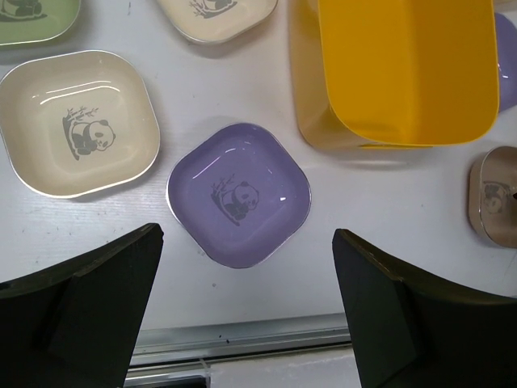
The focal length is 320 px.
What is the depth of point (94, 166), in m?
0.349
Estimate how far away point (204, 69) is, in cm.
38.7
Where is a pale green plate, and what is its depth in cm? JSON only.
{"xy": [27, 20], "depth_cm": 34.2}
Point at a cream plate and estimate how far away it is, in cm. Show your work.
Location: (79, 125)
Endpoints: (58, 55), (97, 190)
Size in the image = √((97 - 58)² + (190 - 55)²) = 141 px
Physical size ≈ 14.5 cm
Depth = focal length × physical size / size in the image = 320 × 14.5 / 141 = 32.9 cm
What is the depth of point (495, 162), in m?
0.479
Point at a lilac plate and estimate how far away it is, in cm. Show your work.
Location: (239, 193)
Endpoints: (198, 146), (281, 243)
Size in the image = √((281 - 198)² + (243 - 146)²) = 128 px
Physical size ≈ 14.5 cm
Depth = focal length × physical size / size in the image = 320 × 14.5 / 128 = 36.2 cm
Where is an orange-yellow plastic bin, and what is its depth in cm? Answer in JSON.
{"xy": [392, 73], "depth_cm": 44.6}
